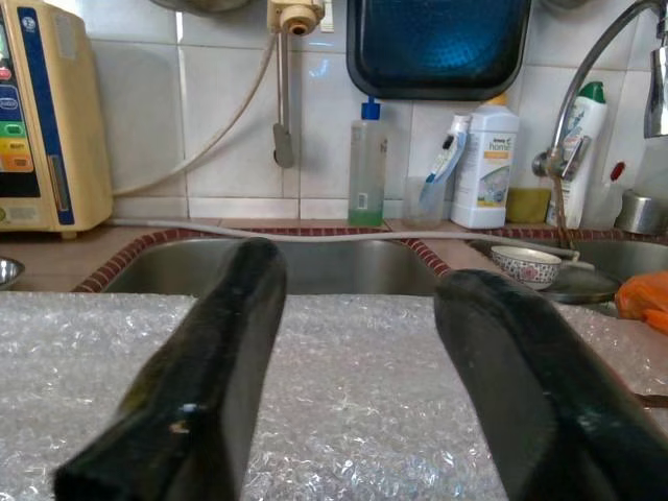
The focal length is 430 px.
- How far does the surface at (183,463) lie from the point of view of this shot, in cm?
- roughly 5.1 cm
- Need depth of the surface at (23,41) from the camera. (in cm)
- roughly 47.7 cm
- How far does the surface at (206,121) lie from the point of view of this shot, in cm?
- roughly 68.6 cm
- The surface at (296,127) farther than the surface at (110,267) by, in cm?
- roughly 20.2 cm
- Checking: how far is the surface at (62,262) from my camera right now, in cm?
- roughly 50.2 cm
